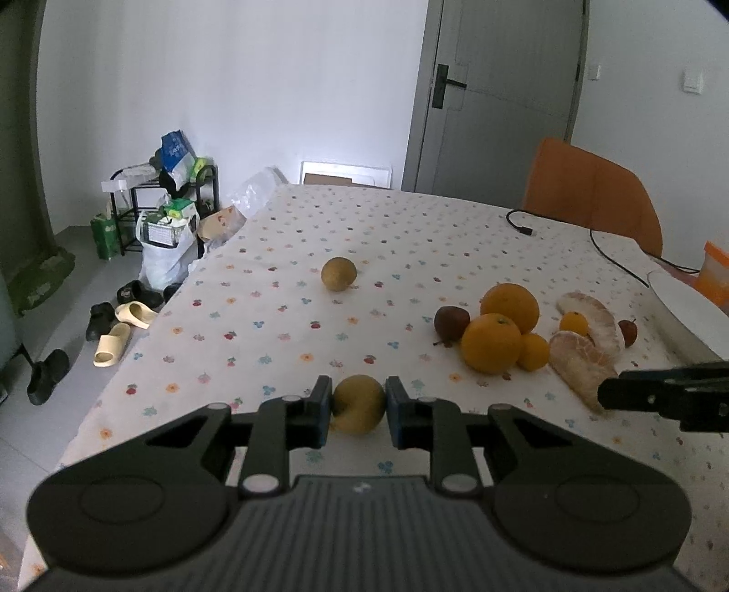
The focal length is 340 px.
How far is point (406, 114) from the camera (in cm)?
148.8
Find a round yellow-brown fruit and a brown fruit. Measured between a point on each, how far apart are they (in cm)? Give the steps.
Round yellow-brown fruit: at (492, 338), depth ≈ 19.1 cm
Brown fruit: at (451, 321), depth ≈ 21.9 cm
Gap across the image ≈ 2.0 cm
Depth gap = 21.9 - 19.1 = 2.8 cm
Total distance = √(gap across the image² + depth gap²) = √(2.0² + 2.8²) = 3.4 cm
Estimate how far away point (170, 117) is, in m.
1.452
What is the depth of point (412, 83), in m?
1.393
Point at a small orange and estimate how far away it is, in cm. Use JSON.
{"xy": [535, 348], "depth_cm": 20.2}
